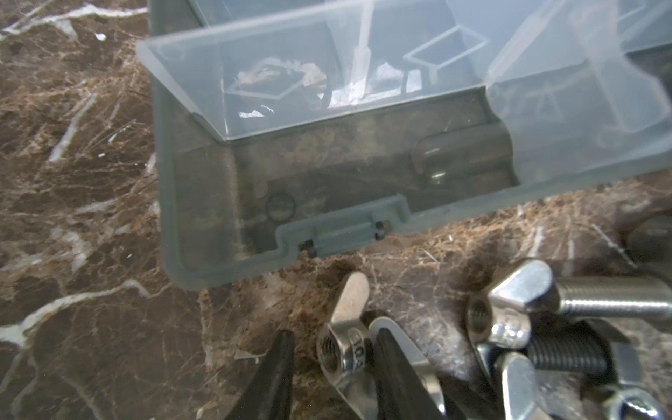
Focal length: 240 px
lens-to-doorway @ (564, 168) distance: not in frame
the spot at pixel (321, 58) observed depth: 8.7 centimetres
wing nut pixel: (340, 351)
